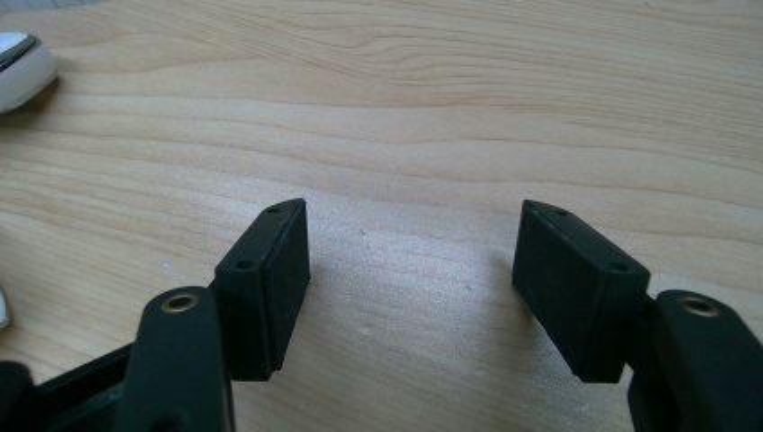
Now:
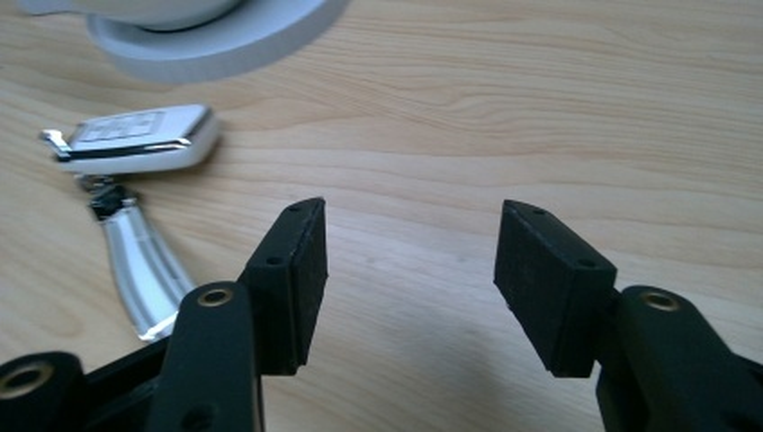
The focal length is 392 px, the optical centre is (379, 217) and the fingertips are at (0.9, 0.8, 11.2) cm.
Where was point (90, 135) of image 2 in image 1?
out of view
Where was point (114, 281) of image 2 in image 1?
out of view
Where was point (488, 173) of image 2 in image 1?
[401, 128]
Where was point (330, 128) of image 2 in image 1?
[209, 72]
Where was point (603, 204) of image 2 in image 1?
[532, 164]
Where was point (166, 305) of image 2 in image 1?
out of view
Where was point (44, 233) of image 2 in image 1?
out of view
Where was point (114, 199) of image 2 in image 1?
out of view
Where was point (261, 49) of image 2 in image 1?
out of view
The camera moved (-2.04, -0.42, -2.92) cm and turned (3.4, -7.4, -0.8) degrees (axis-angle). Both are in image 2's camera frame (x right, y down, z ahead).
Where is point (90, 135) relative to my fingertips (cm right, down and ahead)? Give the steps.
In image 1: out of view, so can't triangulate
Estimated depth ≈ 16.7 cm
Right of the camera ≈ -12.5 cm
Down from the camera ≈ -3.5 cm
From the fingertips = (right, down, depth) − fingertips = (-12.5, -3.5, 16.7) − (0.9, 0.8, 11.2) = (-13.4, -4.3, 5.5) cm
If I closed now, would that point be between the fingertips? no
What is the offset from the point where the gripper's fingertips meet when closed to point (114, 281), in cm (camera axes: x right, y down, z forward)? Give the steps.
In image 1: out of view, so can't triangulate
Estimated depth ≈ 14.1 cm
Right of the camera ≈ -9.7 cm
Down from the camera ≈ 2.3 cm
From the fingertips = (right, down, depth) − fingertips = (-9.7, 2.3, 14.1) − (0.9, 0.8, 11.2) = (-10.6, 1.5, 2.9) cm
If I closed now, would that point be between the fingertips? no
